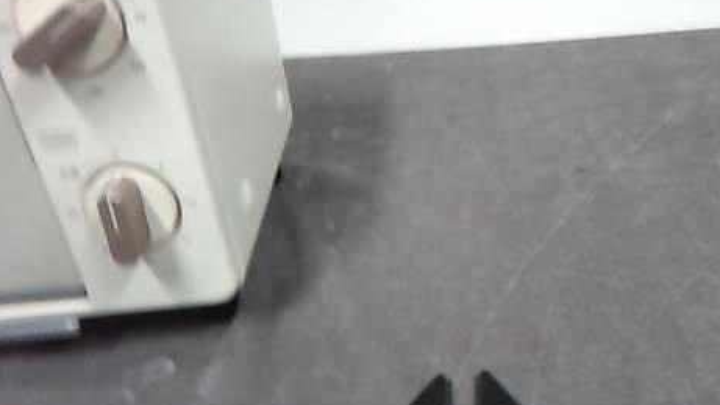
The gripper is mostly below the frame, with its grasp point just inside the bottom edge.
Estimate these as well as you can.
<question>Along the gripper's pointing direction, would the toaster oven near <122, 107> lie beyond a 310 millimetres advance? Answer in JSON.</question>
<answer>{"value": false}</answer>
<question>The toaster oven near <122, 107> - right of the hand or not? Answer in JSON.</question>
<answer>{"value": false}</answer>
